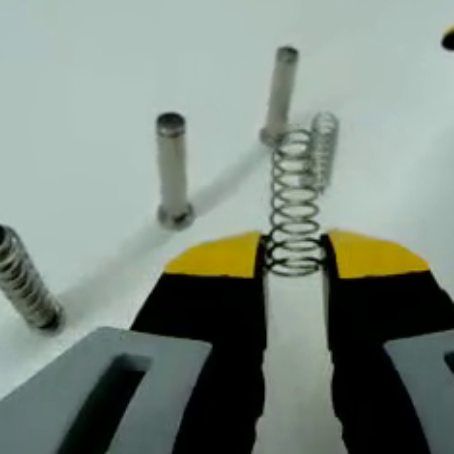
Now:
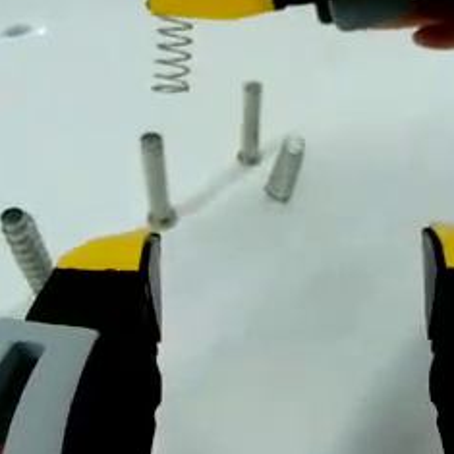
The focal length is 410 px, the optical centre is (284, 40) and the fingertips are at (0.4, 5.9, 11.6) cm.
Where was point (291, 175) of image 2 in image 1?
[325, 159]
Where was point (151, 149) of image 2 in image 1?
[169, 134]
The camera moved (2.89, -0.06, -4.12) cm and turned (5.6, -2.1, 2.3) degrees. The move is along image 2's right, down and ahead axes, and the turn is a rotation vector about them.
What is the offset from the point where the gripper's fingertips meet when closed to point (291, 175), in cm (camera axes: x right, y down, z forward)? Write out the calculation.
Same point in image 1: (325, 159)
Lens distortion: small
Without the rotation = (325, 159) rotated by (-5.6, 2.1, -2.3) degrees = (348, 202)
Disparity in x = 348 - 291 = 57 px
Pixels from centre = 348 - 284 = 64 px
Depth = (focal length * move right - pixels from centre * move ahead) / disparity = (410 * 2.89 - 64 * (-4.12)) / 57 = (1184.9 - (-263.68)) / 57 = 1448.58 / 57 = 25.4 cm
Right of the camera ≈ 0.5 cm
Down from the camera ≈ 8.6 cm
Offset = (right, down, depth) - fingertips = (0.5, 8.6, 25.4) - (0.4, 5.9, 11.6) = (0.1, 2.7, 13.8) cm
If I closed now, would that point be between the fingertips? no
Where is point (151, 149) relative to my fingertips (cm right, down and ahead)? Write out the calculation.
Same point in image 1: (169, 134)
Lens distortion: too large to triangulate
Depth by eye ≈ 18.4 cm
Right of the camera ≈ -6.3 cm
Down from the camera ≈ 5.2 cm
Offset = (right, down, depth) - fingertips = (-6.3, 5.2, 18.4) - (0.4, 5.9, 11.6) = (-6.7, -0.7, 6.8) cm
If I closed now, would that point be between the fingertips? no
